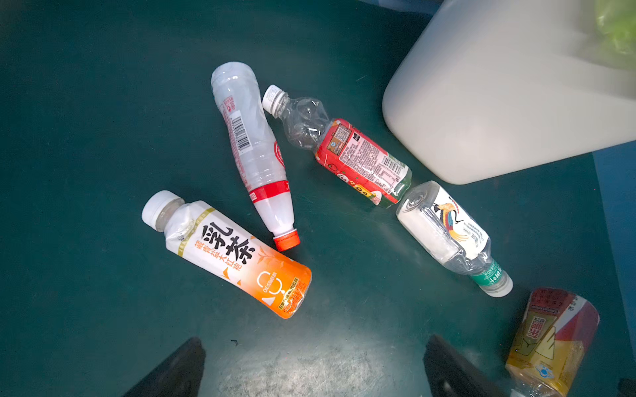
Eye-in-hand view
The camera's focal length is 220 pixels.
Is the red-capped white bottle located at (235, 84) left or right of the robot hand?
left
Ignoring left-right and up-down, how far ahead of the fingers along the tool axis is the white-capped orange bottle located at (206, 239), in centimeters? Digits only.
12.8
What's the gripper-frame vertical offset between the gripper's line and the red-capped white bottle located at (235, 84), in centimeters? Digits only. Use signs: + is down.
-9.5
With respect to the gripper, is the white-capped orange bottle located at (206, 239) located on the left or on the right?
left
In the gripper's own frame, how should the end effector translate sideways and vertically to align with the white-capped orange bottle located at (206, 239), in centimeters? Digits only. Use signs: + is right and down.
[-10.6, 3.5]
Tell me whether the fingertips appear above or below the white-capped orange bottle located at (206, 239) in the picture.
below
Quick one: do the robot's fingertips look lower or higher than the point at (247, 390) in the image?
higher
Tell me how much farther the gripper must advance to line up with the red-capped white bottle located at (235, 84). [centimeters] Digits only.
21.5
